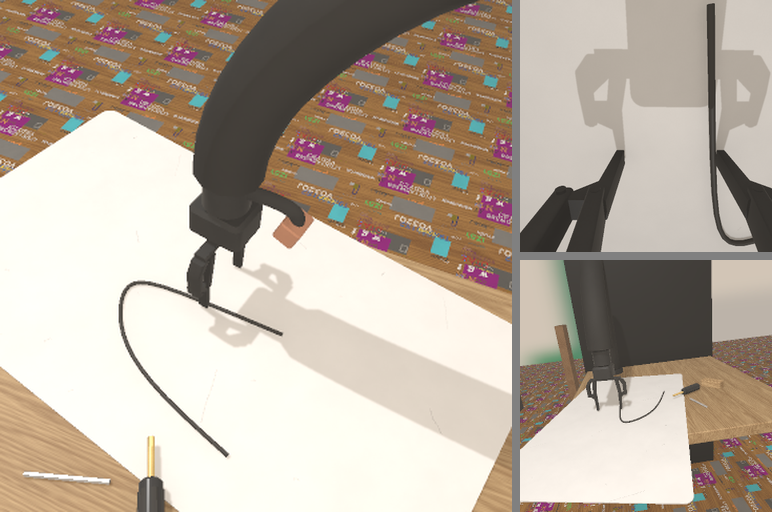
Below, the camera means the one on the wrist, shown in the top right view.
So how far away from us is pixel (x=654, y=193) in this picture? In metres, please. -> 0.147 metres
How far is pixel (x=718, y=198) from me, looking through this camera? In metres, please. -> 0.146 metres
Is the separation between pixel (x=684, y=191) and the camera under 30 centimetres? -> yep
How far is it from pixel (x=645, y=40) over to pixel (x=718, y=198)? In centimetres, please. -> 12.3 centimetres
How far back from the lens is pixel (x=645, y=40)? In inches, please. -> 4.3 inches
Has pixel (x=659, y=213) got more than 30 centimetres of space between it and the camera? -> nope
